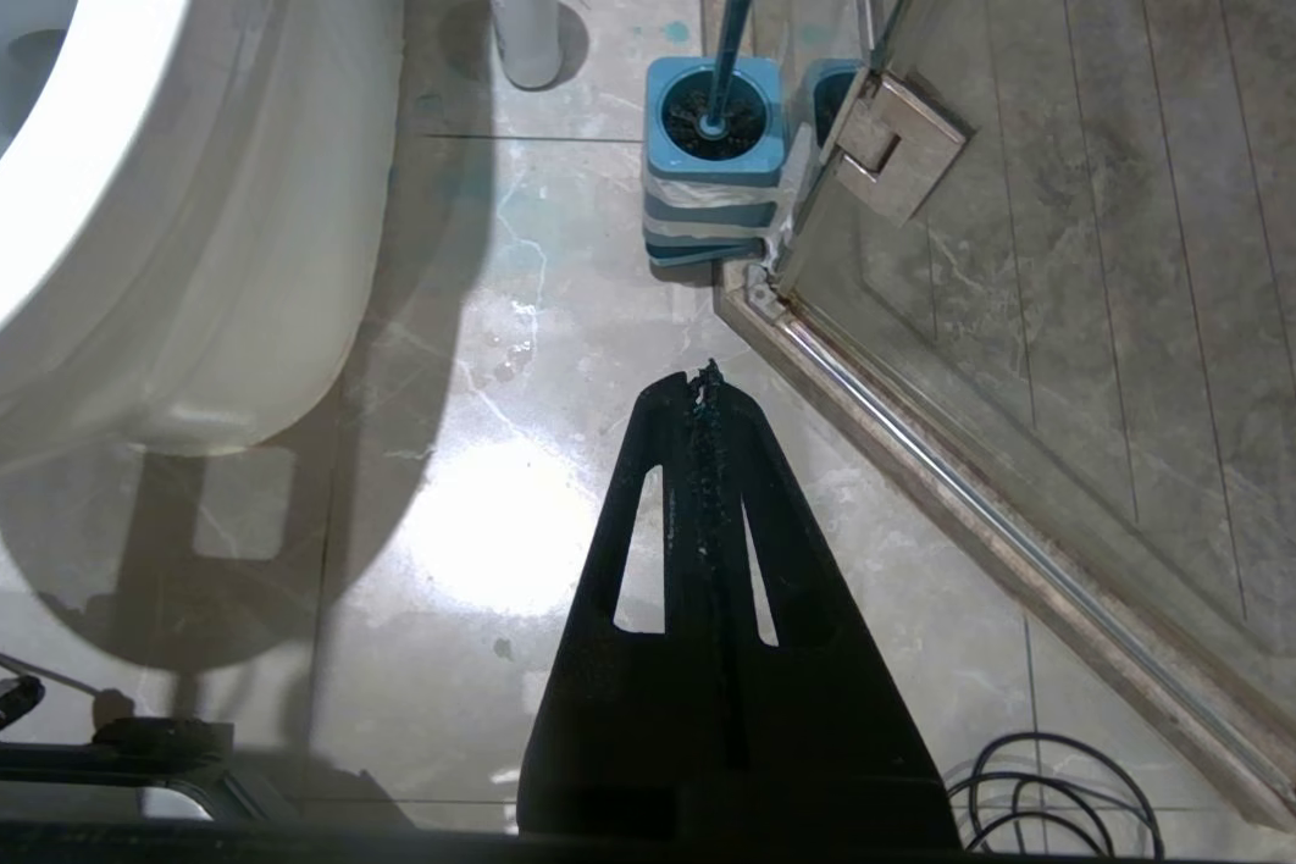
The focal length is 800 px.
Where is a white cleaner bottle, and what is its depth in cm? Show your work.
Location: (535, 75)
Edge pixels: (498, 45), (559, 41)
Size in pixels = sqrt((559 - 498)**2 + (45 - 41)**2) = 61 px
True size ~ 5.7 cm
Distance = focal length * true size / size in pixels = 800 * 5.7 / 61 = 74.8 cm
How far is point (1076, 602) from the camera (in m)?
0.61
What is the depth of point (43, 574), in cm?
65.6
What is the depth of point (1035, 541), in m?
0.62
